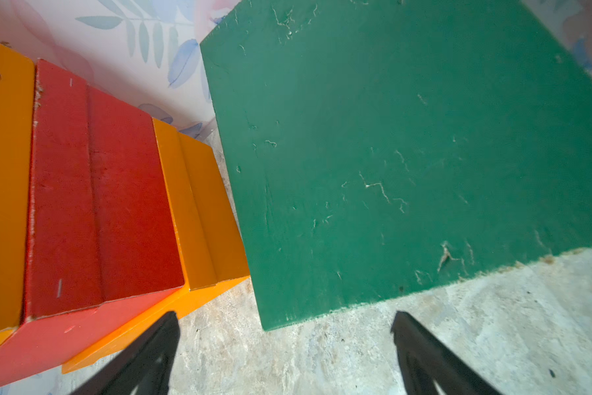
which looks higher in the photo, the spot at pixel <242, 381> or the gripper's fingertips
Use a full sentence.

The gripper's fingertips are higher in the photo.

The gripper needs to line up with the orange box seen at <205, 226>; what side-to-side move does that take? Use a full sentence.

Lining my fingers up with the orange box seen at <205, 226> takes a sideways move of 12.2 centimeters to the left.

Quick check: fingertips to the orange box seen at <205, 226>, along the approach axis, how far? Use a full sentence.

To be level with the orange box seen at <205, 226>, the gripper must still advance 19.6 centimeters.

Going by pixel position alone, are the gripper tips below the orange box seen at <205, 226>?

Yes.

